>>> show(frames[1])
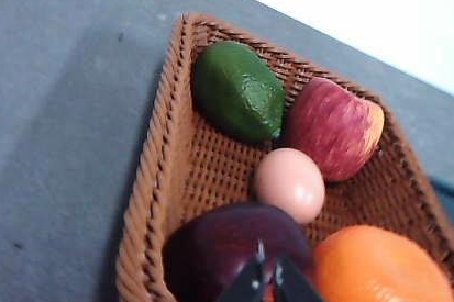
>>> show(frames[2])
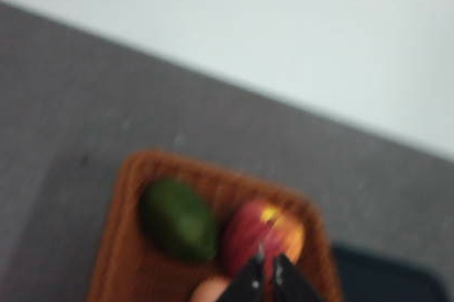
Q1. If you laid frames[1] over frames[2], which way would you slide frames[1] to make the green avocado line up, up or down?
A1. down

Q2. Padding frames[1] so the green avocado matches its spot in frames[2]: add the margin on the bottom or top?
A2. top

